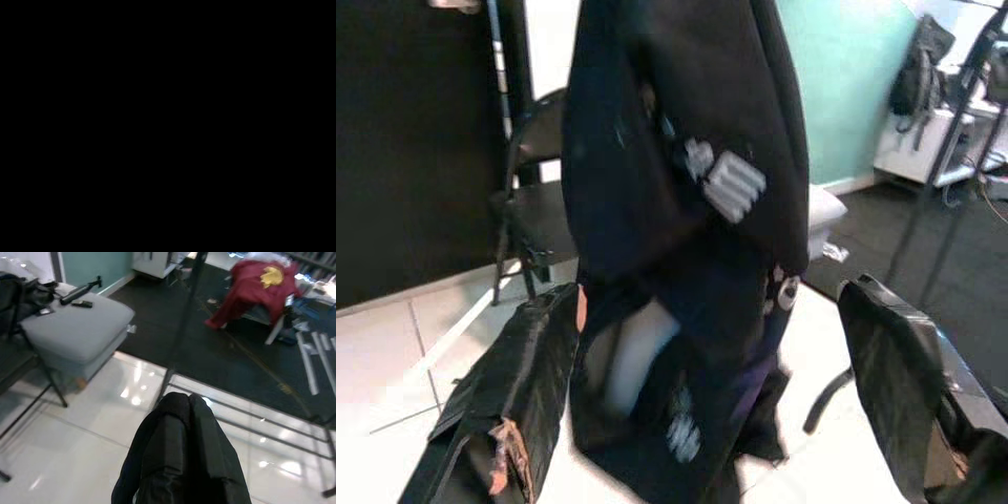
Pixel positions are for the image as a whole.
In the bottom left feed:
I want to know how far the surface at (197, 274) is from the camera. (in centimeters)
Roughly 70.7 centimeters
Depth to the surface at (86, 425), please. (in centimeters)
Roughly 101.7 centimeters
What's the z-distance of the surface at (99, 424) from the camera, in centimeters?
Roughly 103.3 centimeters
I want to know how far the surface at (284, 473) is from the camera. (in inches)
Roughly 42.0 inches
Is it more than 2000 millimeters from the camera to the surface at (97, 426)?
Nope
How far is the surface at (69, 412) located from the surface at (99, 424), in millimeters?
Roughly 164 millimeters
